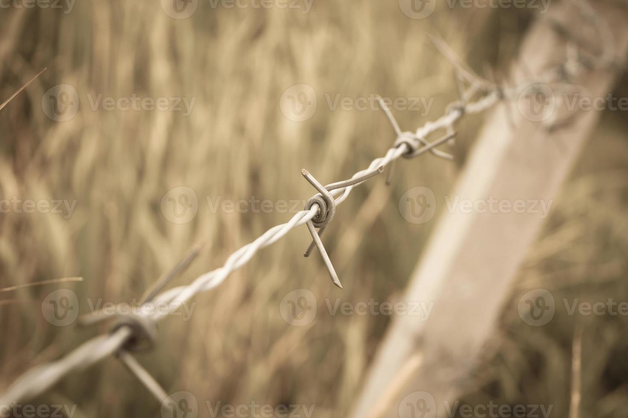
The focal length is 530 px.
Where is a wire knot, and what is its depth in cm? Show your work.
Position in the image: (138, 332)
Edge pixels: (120, 318), (154, 344)
Size in pixels = sqrt((154 - 120)^2 + (344 - 318)^2) = 43 px
Actual size ≈ 1.2 cm
Distance = focal length * actual size / size in pixels = 530 * 1.2 / 43 = 14.8 cm
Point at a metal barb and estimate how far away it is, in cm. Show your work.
Position in the image: (323, 221)
Edge pixels: (306, 169), (336, 285)
Size in pixels = sqrt((336 - 306)^2 + (285 - 169)^2) = 120 px
Actual size ≈ 3.5 cm
Distance = focal length * actual size / size in pixels = 530 * 3.5 / 120 = 15.5 cm
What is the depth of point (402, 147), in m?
0.195
